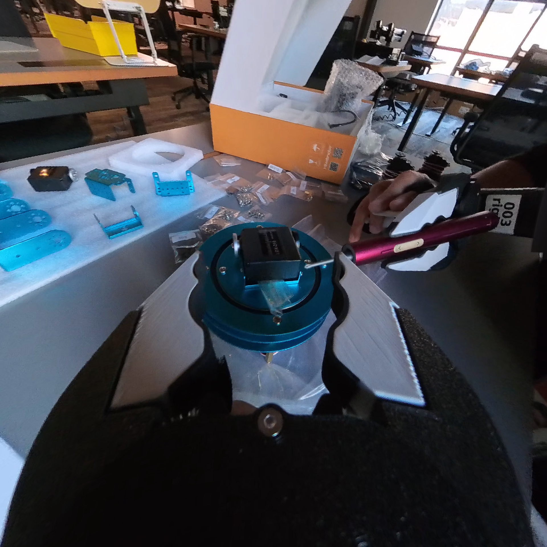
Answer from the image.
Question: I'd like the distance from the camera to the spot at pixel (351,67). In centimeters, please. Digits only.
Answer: 55.7

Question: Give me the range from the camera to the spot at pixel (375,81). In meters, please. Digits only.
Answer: 0.553

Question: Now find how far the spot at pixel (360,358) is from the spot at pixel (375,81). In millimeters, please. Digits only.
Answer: 721

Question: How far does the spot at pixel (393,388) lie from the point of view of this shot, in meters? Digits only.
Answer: 0.062

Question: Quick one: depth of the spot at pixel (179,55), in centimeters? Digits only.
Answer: 269.4

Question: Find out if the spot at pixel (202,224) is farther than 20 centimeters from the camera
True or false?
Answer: true

